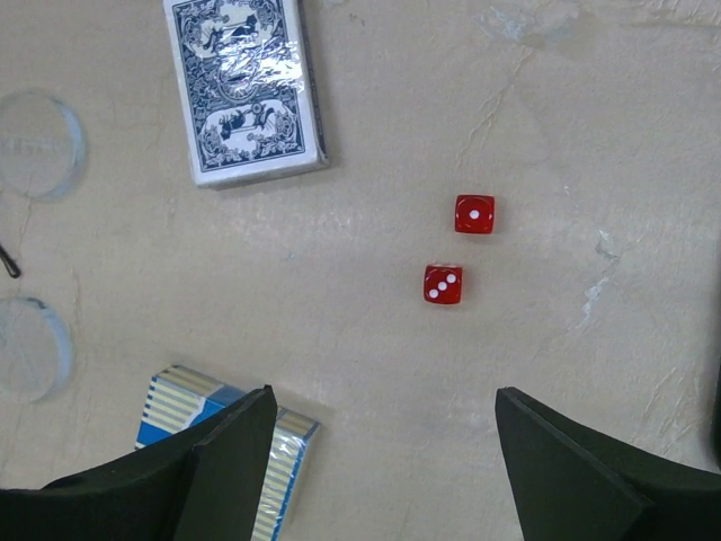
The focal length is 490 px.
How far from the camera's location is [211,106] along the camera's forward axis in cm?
24.1

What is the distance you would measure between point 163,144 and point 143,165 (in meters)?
0.02

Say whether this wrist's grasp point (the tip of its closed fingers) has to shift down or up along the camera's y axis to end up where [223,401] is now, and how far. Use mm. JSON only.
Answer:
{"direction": "down", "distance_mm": 30}

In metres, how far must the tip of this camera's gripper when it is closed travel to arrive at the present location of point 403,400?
0.11

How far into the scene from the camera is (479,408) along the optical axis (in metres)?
0.24

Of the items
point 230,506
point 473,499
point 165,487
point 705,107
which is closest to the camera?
point 165,487

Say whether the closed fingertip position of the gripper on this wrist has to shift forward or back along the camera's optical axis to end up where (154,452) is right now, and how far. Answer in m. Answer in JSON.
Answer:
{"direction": "back", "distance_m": 0.054}

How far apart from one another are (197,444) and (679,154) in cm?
22.5

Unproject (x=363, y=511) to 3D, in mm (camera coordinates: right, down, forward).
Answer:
(2, 131, 264)

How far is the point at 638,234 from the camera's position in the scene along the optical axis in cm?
21.7

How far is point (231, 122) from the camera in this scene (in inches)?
9.43

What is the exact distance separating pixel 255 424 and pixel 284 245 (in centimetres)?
14.6

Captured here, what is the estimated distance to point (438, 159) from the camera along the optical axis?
9.27 inches

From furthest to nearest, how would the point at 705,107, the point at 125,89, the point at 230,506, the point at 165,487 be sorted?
the point at 125,89, the point at 705,107, the point at 230,506, the point at 165,487

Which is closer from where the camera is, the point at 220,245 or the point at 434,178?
the point at 434,178

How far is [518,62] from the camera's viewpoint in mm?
222

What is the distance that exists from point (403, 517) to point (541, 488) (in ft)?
0.59

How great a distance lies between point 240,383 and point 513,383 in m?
0.15

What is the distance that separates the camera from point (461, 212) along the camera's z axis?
21.9 centimetres

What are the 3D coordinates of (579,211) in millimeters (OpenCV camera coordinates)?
(102, -28, 222)

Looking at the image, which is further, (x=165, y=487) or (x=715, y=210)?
(x=715, y=210)

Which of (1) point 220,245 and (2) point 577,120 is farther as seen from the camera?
(1) point 220,245

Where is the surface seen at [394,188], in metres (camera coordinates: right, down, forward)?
(0.017, -0.040, 0.242)

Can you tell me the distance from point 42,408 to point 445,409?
246 millimetres

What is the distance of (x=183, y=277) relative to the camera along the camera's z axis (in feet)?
0.90

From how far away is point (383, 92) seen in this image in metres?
0.24

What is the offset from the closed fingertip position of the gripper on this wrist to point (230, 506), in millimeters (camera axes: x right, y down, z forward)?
(-35, 12, -42)
